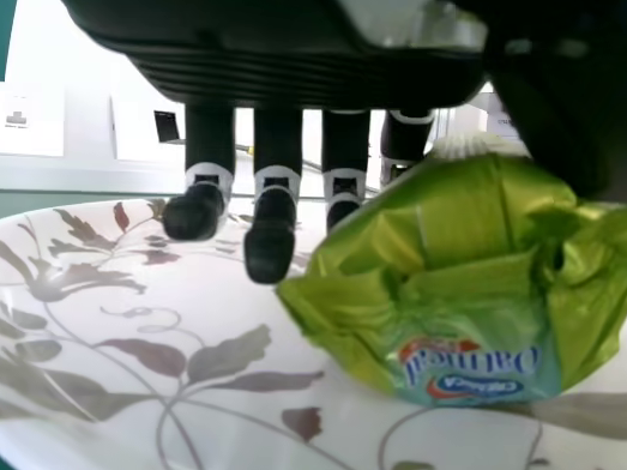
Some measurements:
Prompt: can you describe what's going on in this picture?
Response: a black robotic hand with several fingers reaches in from the top of the view, next to a shiny green packet with a light blue label. below them is a big white surface decorated with brown and grey leaves and vines. the background is bright and mostly white.

Prompt: elapsed time: 398 s, battery: 71%
how much time has elapsed?
Response: 398 s

Prompt: Quick sanity check: the point at (x=583, y=451) more than 4 cm out from the camera? Reply YES or NO.
Response: YES

Prompt: in one word, what does the robot seem to be doing here?
Response: grasping

Prompt: Can you tell if the plate at (x=229, y=408) is more than 20 cm away from the camera? Reply YES or NO.
Response: NO

Prompt: is the writing on the wrapper right side up or upside down in this view?
Response: upside down

